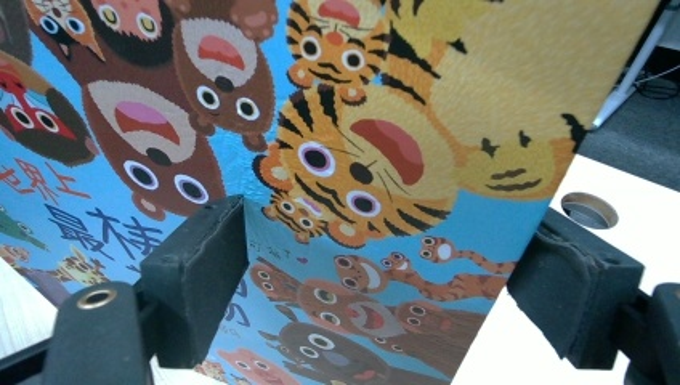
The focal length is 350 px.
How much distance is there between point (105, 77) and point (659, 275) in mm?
394

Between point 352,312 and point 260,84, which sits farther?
point 352,312

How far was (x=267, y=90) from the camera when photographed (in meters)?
0.075

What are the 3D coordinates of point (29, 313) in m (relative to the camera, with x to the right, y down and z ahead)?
(-0.254, 0.100, 0.284)

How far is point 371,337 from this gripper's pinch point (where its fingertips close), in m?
0.041

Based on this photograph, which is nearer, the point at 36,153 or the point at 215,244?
the point at 215,244

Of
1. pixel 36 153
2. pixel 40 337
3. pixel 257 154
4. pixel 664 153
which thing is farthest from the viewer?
pixel 664 153

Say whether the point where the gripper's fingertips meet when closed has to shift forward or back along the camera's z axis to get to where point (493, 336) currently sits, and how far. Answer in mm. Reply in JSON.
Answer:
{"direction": "forward", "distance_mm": 144}

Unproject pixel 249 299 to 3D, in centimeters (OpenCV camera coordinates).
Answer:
(-3.4, 4.0, 13.0)

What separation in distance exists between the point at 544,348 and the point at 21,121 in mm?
312

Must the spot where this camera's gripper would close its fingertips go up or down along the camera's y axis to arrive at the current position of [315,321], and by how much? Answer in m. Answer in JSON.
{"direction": "down", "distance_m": 0.039}

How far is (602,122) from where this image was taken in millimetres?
1464

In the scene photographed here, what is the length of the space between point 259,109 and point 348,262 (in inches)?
1.70

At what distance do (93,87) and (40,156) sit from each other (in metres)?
0.051

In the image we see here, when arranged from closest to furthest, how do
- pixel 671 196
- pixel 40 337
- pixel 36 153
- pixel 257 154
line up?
pixel 257 154
pixel 36 153
pixel 40 337
pixel 671 196

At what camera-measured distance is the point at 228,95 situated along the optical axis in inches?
3.11

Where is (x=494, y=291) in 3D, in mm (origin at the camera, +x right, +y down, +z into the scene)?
(35, 22, 78)

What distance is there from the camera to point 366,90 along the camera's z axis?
70 millimetres

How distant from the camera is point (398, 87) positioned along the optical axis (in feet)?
0.221

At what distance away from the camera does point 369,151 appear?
0.248ft

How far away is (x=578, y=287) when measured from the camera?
0.063 metres

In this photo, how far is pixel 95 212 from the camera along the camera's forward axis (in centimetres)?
12.9

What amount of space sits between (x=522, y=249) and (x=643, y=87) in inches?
87.78

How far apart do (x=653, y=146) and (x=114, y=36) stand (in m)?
1.837

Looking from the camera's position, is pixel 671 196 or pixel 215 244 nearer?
pixel 215 244

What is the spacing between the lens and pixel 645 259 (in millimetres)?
300

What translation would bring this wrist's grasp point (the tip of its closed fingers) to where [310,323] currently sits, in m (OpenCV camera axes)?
(-0.019, 0.040, 0.012)
